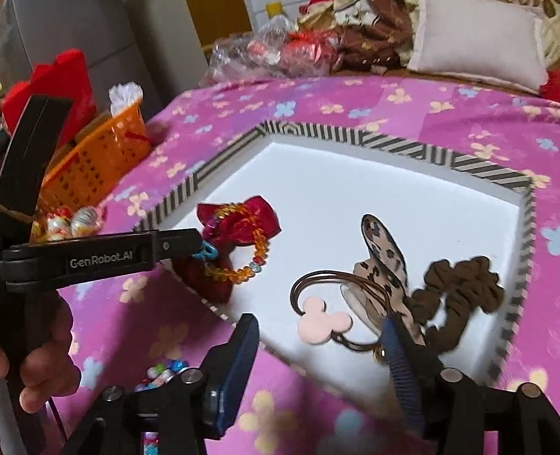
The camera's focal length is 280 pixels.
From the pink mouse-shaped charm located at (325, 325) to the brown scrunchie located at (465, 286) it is 9.3 centimetres.
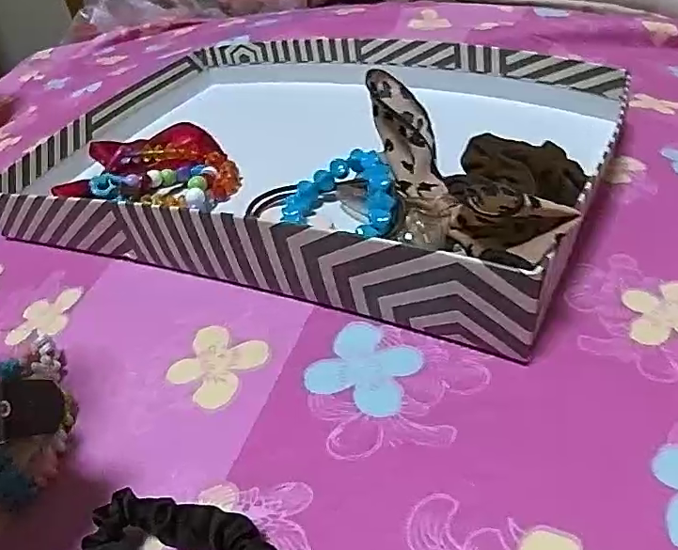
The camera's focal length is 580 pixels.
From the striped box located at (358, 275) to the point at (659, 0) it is 81.4 centimetres.
